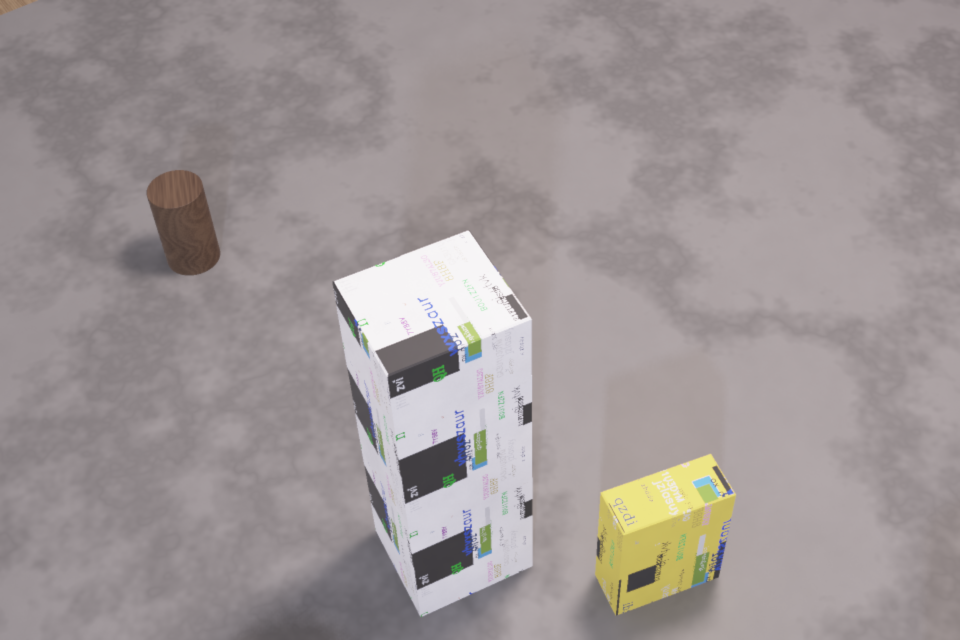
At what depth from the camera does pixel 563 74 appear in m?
1.07

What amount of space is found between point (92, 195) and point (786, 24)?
1.931 feet

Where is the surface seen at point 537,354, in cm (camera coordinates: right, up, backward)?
(3.9, -2.3, -87.7)

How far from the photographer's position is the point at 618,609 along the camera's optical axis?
0.74m

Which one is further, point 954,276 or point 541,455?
point 954,276

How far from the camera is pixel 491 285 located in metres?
0.62

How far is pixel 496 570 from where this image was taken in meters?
0.75

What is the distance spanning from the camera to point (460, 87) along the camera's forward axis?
1.06 meters

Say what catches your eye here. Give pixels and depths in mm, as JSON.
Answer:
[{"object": "cylinder", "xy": [183, 222], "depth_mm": 896}]

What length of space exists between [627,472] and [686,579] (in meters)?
0.09

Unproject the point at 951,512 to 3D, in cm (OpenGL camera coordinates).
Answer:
(28.5, -11.6, -78.6)

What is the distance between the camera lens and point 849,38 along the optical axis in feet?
3.58

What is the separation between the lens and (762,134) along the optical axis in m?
1.01

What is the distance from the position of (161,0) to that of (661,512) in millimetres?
717

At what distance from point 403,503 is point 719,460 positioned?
0.796 feet

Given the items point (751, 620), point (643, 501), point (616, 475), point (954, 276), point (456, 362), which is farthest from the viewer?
point (954, 276)

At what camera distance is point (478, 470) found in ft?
2.20

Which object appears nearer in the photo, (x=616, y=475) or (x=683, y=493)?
(x=683, y=493)
